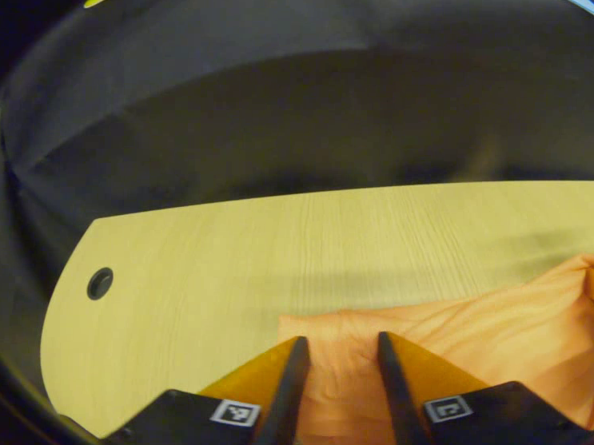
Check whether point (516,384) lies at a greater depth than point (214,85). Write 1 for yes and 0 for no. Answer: 0
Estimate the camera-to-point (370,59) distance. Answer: 24.8 cm
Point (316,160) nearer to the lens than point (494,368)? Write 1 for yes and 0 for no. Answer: 0
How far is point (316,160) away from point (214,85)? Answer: 19.5 cm
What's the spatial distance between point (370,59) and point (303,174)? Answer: 21.0 cm
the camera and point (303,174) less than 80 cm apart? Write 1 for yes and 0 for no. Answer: 1
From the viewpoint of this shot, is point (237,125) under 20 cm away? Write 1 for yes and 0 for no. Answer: 0
